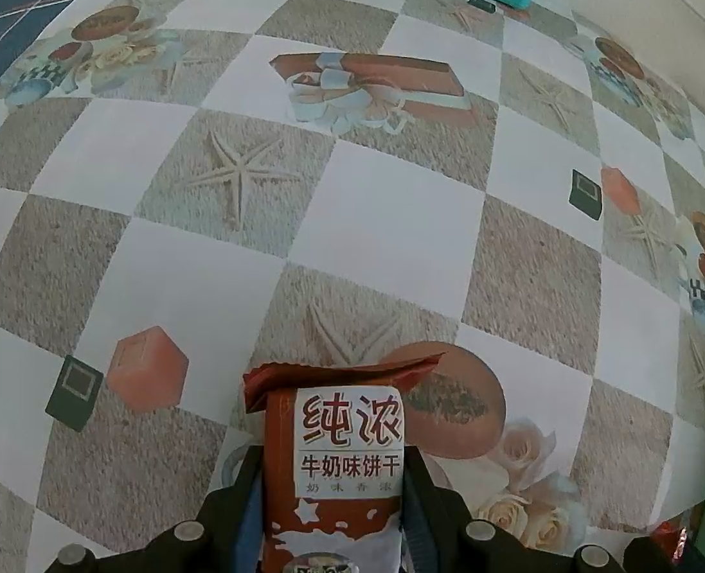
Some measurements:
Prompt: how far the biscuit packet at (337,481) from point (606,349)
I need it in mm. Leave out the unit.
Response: 131

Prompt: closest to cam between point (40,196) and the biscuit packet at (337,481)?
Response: biscuit packet at (337,481)

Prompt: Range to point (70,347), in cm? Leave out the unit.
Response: 11.8

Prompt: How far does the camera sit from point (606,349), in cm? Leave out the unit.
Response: 14.7

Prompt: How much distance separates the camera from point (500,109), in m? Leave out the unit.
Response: 0.182

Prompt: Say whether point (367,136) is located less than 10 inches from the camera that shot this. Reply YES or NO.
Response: YES

